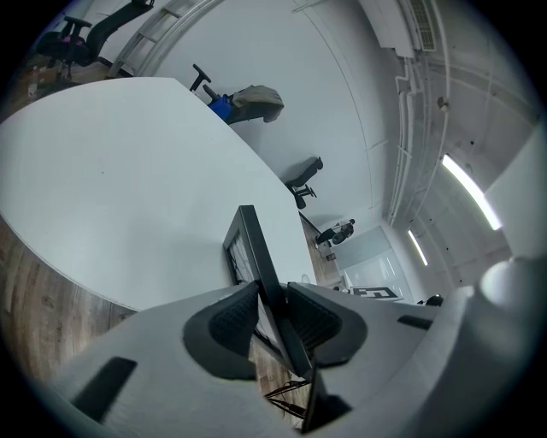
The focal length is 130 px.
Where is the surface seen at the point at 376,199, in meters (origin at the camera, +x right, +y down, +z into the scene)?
(3.363, -0.610, 3.517)

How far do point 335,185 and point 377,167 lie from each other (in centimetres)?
119.2

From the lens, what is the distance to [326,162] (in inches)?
93.58

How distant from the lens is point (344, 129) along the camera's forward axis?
6.067 feet

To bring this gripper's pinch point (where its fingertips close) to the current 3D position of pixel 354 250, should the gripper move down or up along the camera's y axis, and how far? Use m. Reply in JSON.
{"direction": "down", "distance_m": 1.291}

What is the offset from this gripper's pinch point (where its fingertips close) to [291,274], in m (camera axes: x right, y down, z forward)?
(0.045, 0.102, 0.231)

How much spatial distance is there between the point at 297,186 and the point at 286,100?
1.471m

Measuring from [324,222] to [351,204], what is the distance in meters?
1.053

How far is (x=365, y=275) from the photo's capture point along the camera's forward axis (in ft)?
13.648

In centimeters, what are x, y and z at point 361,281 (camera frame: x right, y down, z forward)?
(344.5, 245.4, 412.4)

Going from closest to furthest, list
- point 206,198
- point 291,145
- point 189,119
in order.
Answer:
point 206,198 → point 189,119 → point 291,145

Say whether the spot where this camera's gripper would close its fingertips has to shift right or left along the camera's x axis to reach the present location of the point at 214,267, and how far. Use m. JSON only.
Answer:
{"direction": "left", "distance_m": 0.096}

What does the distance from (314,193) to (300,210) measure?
923mm

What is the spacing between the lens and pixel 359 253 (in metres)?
4.669

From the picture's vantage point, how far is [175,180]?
183 millimetres

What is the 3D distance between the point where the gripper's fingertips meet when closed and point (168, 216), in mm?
169

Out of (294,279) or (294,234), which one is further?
(294,234)

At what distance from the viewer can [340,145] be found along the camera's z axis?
2.102m

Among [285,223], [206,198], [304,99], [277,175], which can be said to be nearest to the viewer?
[206,198]

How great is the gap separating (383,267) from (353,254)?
1.305 m

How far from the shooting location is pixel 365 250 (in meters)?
4.576

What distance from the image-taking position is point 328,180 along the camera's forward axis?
2744 millimetres

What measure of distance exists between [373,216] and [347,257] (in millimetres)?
1981

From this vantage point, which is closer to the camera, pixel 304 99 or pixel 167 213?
pixel 167 213

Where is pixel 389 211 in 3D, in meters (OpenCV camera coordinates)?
(4.361, -0.255, 3.874)

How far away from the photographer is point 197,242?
6.84 inches

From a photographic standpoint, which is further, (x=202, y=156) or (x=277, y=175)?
(x=277, y=175)
